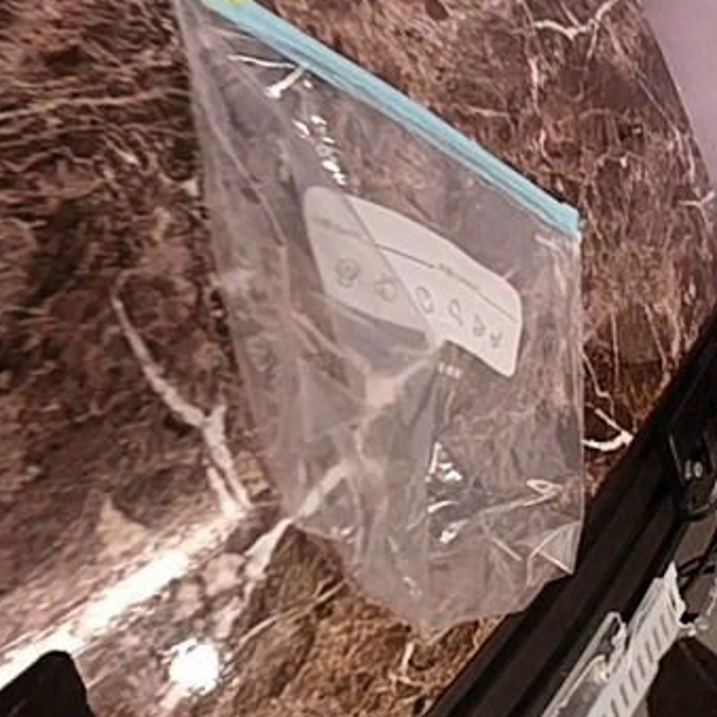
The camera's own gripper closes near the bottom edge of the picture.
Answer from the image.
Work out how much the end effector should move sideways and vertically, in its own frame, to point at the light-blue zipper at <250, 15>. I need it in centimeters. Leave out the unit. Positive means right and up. -3.9, 8.4
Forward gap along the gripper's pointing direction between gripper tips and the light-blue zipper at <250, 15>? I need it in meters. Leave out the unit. 0.187
